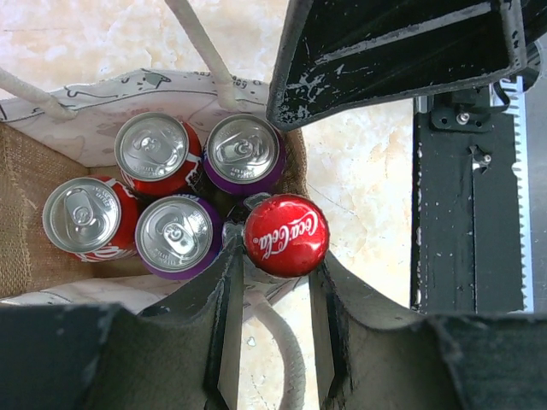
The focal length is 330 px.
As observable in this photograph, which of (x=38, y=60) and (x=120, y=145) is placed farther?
(x=38, y=60)

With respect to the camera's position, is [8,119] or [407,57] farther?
[8,119]

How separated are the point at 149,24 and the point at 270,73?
0.151 m

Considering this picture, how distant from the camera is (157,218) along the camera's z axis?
9.28 inches

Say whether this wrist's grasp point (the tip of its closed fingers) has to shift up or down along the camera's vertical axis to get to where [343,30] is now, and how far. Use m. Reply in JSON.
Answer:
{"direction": "up", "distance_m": 0.068}

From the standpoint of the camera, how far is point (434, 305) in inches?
13.93

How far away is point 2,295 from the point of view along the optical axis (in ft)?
0.631

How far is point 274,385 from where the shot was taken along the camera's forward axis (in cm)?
8.7

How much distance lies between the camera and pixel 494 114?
0.385 m

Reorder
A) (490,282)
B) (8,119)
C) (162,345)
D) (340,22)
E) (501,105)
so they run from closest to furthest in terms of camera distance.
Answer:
(162,345), (340,22), (8,119), (490,282), (501,105)

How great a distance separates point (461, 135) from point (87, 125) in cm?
38.1

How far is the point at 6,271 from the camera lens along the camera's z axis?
198 millimetres

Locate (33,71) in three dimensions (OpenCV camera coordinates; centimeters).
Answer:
(-27.1, -14.9, 36.6)

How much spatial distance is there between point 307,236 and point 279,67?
0.054 m

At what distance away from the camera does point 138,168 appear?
23.8 centimetres

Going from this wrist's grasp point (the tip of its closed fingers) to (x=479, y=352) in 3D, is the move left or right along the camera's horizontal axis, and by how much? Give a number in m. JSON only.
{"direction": "right", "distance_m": 0.018}

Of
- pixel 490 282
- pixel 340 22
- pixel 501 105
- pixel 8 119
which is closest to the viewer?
pixel 340 22

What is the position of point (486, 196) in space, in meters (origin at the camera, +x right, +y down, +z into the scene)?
(0.234, -0.011, 0.371)

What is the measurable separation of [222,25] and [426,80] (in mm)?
353

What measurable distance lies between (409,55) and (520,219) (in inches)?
14.22

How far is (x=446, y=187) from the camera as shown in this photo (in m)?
0.373

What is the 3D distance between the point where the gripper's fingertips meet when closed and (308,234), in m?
0.047

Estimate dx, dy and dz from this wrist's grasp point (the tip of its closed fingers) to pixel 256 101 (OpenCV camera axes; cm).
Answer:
(-1.6, -9.3, 8.8)

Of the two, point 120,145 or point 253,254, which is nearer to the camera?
point 253,254

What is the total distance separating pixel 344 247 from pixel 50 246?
0.265 m

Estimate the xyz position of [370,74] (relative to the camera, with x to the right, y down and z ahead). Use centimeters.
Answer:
(3.0, -4.2, 10.6)

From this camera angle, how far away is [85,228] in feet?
0.760
